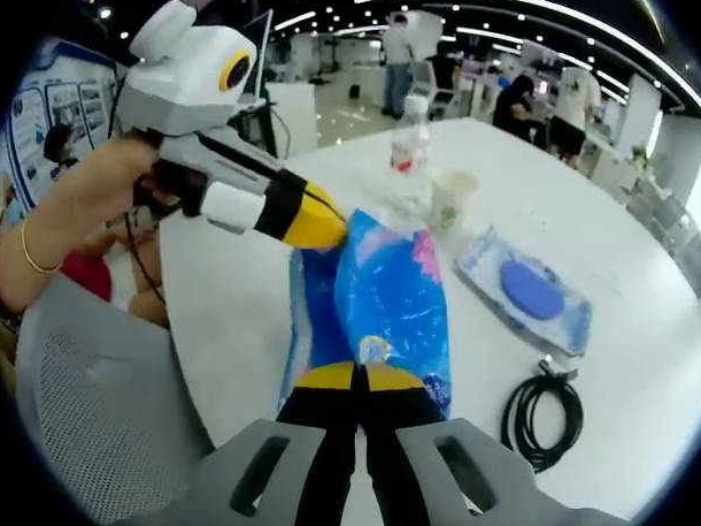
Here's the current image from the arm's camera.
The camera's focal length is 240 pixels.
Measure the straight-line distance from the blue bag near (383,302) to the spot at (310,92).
~2049 mm

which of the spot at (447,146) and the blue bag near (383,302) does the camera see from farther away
It would be the spot at (447,146).

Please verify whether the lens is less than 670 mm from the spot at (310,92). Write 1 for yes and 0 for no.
0

